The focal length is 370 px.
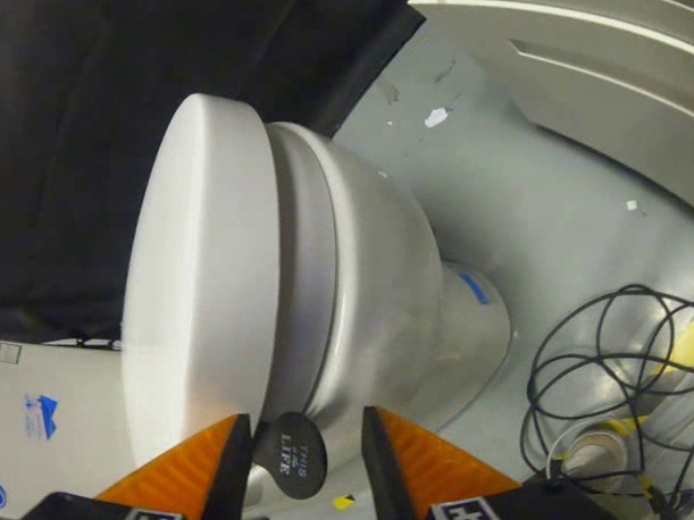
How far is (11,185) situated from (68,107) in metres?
0.242

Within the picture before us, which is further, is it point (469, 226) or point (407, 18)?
point (407, 18)

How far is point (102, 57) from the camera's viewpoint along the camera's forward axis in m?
0.482

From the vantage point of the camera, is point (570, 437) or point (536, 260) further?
point (536, 260)

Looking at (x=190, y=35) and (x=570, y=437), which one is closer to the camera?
(x=570, y=437)

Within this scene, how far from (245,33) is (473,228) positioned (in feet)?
1.987

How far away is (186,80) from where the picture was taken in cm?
61.8

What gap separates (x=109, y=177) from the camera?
0.690m

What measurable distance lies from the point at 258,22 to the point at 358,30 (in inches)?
9.38

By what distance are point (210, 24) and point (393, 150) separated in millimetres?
457

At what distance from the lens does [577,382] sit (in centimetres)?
37.3

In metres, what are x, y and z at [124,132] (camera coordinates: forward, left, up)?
(0.631, 0.452, 0.313)

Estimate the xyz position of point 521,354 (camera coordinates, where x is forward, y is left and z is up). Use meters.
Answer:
(0.442, -0.236, -0.140)

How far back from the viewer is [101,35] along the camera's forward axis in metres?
0.446

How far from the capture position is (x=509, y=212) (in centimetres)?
48.3

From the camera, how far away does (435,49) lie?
57.2 cm

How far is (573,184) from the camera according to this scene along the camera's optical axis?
1.389 feet

